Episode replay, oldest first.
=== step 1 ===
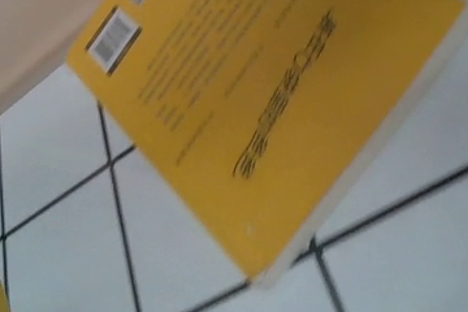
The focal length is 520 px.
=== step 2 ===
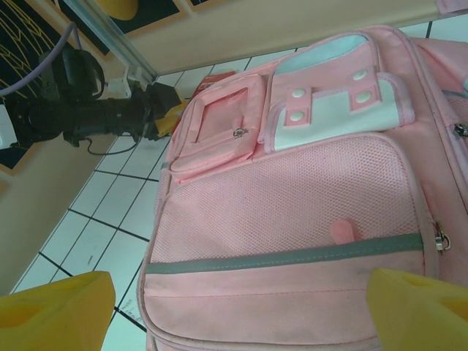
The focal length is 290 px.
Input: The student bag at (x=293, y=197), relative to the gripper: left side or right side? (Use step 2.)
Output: right
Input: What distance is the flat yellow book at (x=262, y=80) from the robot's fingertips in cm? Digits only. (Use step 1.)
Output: 16
